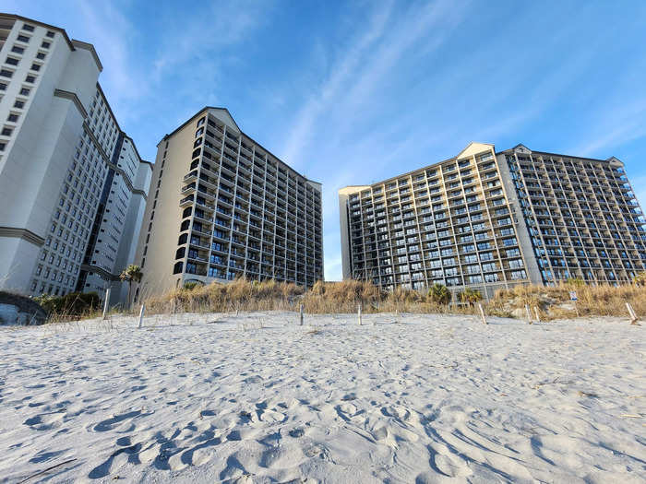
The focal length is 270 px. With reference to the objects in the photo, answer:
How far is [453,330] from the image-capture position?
30.3 feet

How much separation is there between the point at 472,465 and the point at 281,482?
1409 mm

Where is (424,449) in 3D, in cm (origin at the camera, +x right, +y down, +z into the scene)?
(84, 171, 223)

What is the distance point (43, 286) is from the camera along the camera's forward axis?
41750 millimetres

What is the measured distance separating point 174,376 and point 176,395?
2.69 feet

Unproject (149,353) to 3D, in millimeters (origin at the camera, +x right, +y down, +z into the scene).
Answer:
(-3549, 2278, 5531)

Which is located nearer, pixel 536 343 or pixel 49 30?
pixel 536 343

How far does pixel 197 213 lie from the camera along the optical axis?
139ft

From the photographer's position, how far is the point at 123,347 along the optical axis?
20.1 ft

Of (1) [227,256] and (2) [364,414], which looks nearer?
(2) [364,414]

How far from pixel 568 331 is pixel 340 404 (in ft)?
34.2

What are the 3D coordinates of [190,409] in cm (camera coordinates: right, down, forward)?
(-145, 184, 296)

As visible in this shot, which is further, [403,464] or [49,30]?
[49,30]

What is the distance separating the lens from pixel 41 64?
44.6 meters

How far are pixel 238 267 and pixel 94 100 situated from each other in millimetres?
49339

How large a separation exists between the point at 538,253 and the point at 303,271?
44.6m

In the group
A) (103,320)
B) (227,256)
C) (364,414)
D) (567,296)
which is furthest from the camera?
(227,256)

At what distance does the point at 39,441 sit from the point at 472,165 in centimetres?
6780

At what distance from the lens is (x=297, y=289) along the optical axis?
19.4 m

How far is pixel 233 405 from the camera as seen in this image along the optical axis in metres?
3.12

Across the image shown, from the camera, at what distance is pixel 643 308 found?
45.2 ft

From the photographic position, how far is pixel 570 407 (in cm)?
322

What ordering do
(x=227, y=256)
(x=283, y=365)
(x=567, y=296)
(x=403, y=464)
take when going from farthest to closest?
(x=227, y=256), (x=567, y=296), (x=283, y=365), (x=403, y=464)
